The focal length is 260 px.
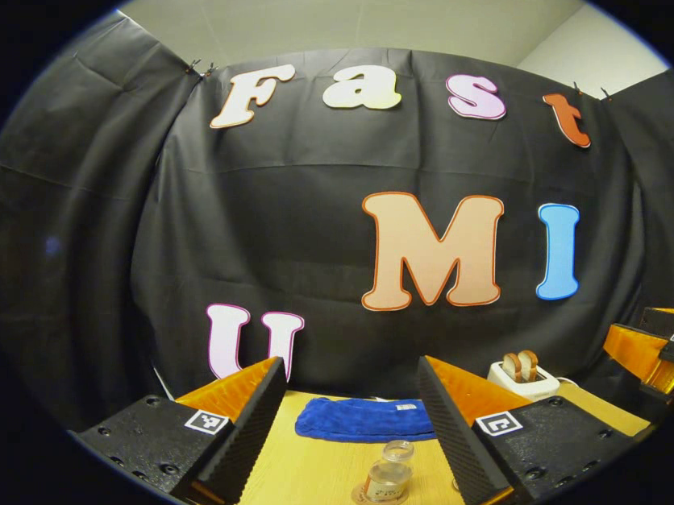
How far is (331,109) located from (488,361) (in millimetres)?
903

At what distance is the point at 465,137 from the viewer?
592 millimetres

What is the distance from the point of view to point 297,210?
62.6 centimetres

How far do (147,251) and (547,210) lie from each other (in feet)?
3.846

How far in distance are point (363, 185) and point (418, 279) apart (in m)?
0.286

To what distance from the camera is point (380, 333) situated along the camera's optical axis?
57.9cm

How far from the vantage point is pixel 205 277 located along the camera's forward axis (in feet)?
2.134

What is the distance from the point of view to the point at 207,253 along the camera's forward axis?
0.654m

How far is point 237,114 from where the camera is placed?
0.711 meters

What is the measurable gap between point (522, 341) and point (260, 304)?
2.322ft

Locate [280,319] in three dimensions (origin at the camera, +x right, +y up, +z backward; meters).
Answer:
(-0.143, -0.191, -0.622)

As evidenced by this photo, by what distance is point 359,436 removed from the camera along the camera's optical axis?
40.0 cm

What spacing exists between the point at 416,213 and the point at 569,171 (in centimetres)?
55.6

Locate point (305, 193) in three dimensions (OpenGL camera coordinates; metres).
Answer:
(-0.081, 0.166, -0.625)

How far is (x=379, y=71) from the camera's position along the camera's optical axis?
2.124ft

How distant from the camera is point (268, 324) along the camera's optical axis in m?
0.622

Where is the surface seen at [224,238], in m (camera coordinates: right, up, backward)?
(-0.306, 0.043, -0.652)

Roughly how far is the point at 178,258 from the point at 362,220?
540mm
